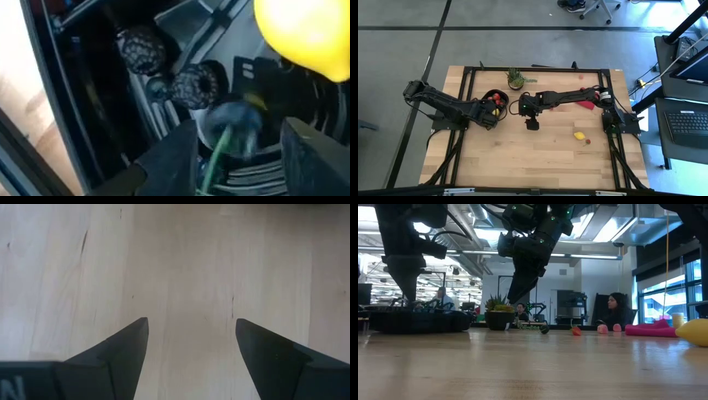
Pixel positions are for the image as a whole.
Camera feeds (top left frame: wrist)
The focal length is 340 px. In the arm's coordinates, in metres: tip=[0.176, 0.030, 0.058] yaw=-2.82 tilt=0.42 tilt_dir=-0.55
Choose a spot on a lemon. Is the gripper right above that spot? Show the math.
Lemon: at (311, 8)
Where the gripper would land: (257, 109)
Offset right in the picture ~ 0.026 m
Offset up in the picture ~ 0.045 m
Picture right, in the arm's axes = (cos(yaw), sin(yaw)) = (cos(-2.82), sin(-2.82)) = (-0.949, -0.316)
Picture up, in the arm's axes = (-sin(yaw), cos(yaw)) = (0.316, -0.949)
Move = offset right * picture right + offset up * picture up = 0.026 * (-0.949, -0.316) + 0.045 * (0.316, -0.949) = (-0.010, -0.051) m
New position = tip + move = (0.176, 0.030) + (-0.010, -0.051) = (0.166, -0.021) m
Distance to move = sqrt((-0.010)**2 + (-0.051)**2) = 0.052 m
Lined up (within 0.02 m)? 0.052 >= 0.02, so no
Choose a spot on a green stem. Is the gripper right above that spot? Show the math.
Green stem: at (213, 161)
Where the gripper would land: (257, 109)
Offset right in the picture ~ -0.022 m
Offset up in the picture ~ -0.028 m
Picture right, in the arm's axes = (cos(yaw), sin(yaw)) = (cos(-2.82), sin(-2.82)) = (-0.949, -0.316)
Picture up, in the arm's axes = (-sin(yaw), cos(yaw)) = (0.316, -0.949)
Move = offset right * picture right + offset up * picture up = -0.022 * (-0.949, -0.316) + (-0.028) * (0.316, -0.949) = (0.012, 0.034) m
New position = tip + move = (0.176, 0.030) + (0.012, 0.034) = (0.188, 0.064) m
Distance to move = sqrt(0.012**2 + 0.034**2) = 0.036 m
Lined up (within 0.02 m)? 0.036 >= 0.02, so no
